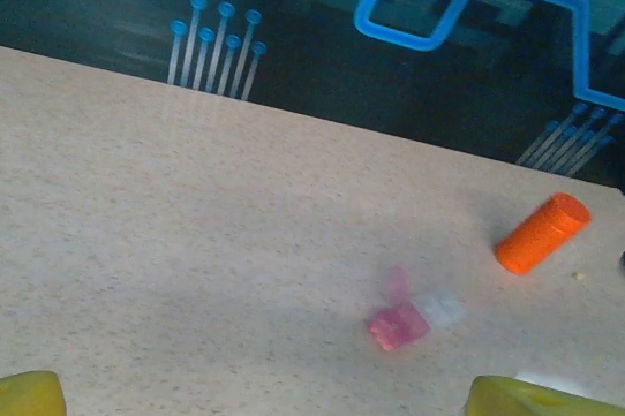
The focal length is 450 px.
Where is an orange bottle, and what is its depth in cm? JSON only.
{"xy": [563, 216], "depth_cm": 52.2}
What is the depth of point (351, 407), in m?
0.411
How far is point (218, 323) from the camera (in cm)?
42.9
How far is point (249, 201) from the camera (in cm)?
54.6
